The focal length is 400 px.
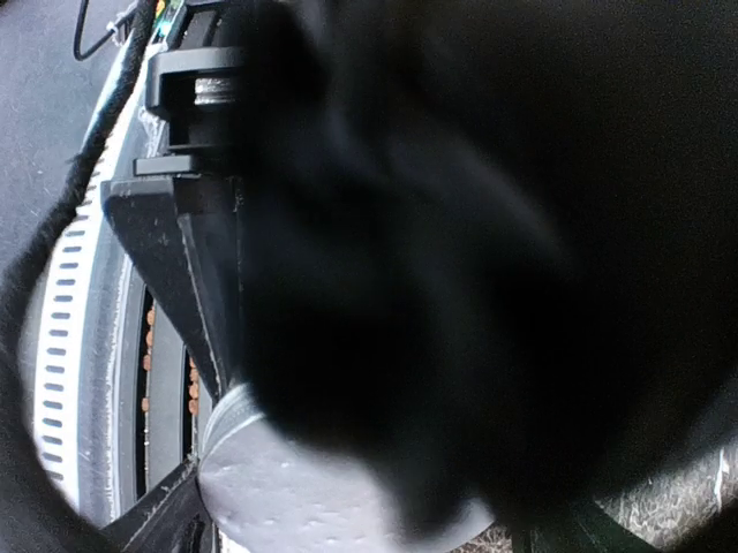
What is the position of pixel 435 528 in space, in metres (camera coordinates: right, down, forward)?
(0.021, 0.067, 0.090)

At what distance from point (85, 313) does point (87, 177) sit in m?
0.097

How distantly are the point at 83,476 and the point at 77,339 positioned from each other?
0.267 feet

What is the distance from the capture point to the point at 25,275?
0.660 ft

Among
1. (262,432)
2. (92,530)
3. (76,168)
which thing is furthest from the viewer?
(76,168)

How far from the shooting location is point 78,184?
22.0cm

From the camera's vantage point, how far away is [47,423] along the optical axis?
17.6cm

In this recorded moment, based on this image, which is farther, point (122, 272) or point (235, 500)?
point (122, 272)

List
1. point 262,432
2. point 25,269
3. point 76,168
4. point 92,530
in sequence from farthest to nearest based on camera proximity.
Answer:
point 76,168
point 25,269
point 92,530
point 262,432

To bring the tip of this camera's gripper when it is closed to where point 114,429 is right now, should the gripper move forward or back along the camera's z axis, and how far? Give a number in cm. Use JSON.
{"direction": "forward", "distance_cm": 8.5}

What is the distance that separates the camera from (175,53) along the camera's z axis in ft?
0.227

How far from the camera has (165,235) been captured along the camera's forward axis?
0.079 m

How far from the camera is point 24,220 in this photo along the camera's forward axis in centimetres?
21.2

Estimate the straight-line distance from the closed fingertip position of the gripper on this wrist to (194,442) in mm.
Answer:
129

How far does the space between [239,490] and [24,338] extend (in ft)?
0.711

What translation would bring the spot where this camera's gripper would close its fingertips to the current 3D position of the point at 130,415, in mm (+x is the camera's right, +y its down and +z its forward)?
(-125, 24, 90)

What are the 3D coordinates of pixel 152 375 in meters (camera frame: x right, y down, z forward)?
(-0.112, 0.053, 0.192)

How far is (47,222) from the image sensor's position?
212 mm

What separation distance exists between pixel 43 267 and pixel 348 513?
245 mm

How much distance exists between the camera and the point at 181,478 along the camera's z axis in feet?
0.253

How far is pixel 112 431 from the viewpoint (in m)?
0.178

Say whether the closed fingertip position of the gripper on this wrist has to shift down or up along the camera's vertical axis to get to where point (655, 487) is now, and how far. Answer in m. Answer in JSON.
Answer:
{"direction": "down", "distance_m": 0.080}

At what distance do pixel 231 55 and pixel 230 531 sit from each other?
116mm

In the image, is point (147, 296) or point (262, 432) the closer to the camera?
point (262, 432)

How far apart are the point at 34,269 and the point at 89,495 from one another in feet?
0.491

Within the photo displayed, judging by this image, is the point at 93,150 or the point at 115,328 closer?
the point at 115,328

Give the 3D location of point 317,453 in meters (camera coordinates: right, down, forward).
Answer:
(-0.009, 0.037, 0.078)
